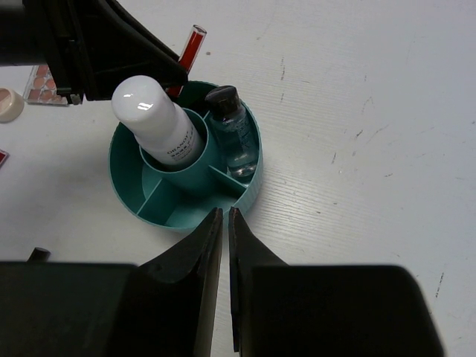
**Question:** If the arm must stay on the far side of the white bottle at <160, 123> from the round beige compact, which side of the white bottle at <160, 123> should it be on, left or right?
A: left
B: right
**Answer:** B

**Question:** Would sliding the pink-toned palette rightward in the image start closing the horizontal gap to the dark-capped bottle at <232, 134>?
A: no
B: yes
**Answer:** B

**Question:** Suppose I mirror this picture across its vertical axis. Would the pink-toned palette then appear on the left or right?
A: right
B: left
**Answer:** A

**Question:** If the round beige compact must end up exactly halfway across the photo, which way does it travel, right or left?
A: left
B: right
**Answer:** B

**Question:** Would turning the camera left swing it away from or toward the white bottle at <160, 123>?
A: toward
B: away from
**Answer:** A

